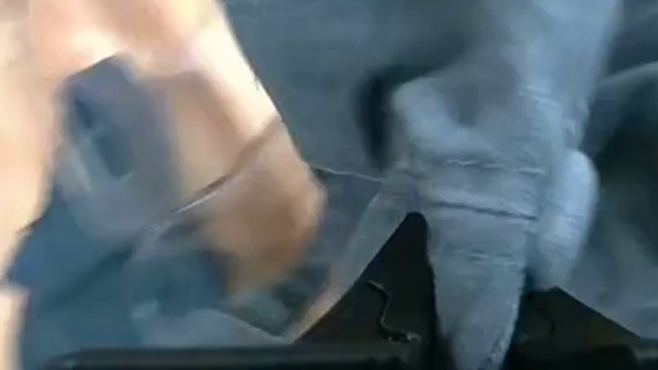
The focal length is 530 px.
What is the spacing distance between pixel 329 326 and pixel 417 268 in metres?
0.02

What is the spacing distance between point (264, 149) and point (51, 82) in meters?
0.25

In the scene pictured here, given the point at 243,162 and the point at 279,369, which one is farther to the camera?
the point at 243,162

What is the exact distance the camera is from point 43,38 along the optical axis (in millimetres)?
483

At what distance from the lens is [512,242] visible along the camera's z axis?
0.07 m

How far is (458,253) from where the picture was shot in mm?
81

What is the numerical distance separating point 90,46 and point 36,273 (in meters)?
0.18

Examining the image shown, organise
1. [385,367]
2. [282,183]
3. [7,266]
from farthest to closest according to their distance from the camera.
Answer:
[7,266], [282,183], [385,367]

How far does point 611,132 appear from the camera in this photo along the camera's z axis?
184 millimetres

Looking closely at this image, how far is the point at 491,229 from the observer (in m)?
0.08

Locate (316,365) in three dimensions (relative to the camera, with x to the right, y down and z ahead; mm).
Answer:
(-1, 12, 36)

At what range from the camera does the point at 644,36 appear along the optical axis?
17.5 cm

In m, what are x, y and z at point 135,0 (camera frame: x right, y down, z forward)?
(-0.145, -0.140, 0.410)

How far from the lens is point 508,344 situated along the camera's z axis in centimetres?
6.0

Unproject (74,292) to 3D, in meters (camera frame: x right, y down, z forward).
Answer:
(-0.134, 0.056, 0.303)

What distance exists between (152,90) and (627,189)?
324 mm

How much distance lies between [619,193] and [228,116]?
246 mm

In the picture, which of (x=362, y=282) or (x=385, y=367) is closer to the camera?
(x=385, y=367)

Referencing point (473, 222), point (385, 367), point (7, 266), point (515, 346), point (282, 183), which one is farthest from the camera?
point (7, 266)

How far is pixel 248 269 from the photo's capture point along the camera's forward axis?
1.074 feet

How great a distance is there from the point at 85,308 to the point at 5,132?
11.66 inches

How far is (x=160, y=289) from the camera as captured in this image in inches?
11.34
